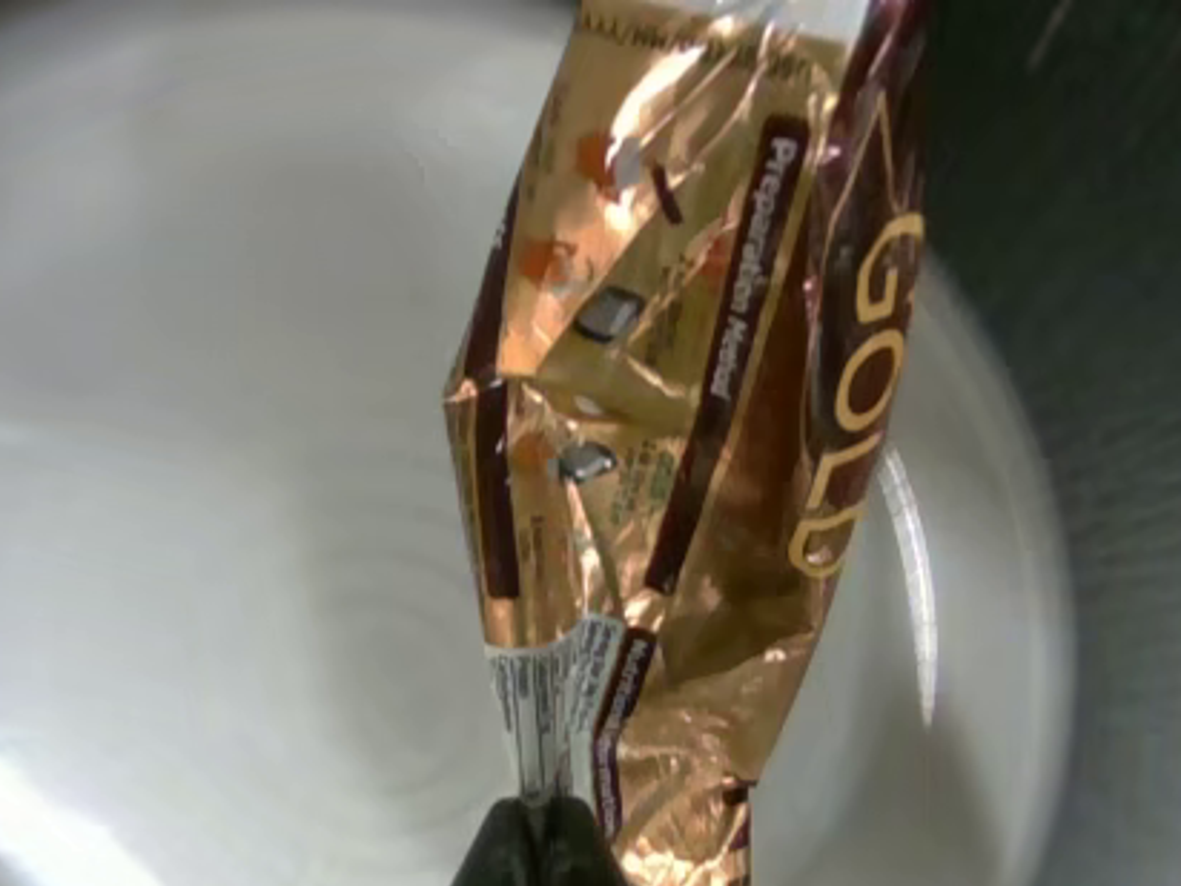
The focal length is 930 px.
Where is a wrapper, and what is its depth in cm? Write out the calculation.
Location: (677, 368)
Opposite edges: (449, 428), (857, 524)
Span in the image = sqrt((857 - 449)^2 + (524 - 428)^2) = 419 px
Physical span ≈ 4.7 cm
Distance from the camera = focal length * physical span / span in the image = 930 * 4.7 / 419 = 10.4 cm
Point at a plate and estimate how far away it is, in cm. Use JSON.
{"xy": [73, 772], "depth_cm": 14.4}
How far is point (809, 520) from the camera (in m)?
0.10
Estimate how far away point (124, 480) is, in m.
0.13
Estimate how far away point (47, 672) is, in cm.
14.0
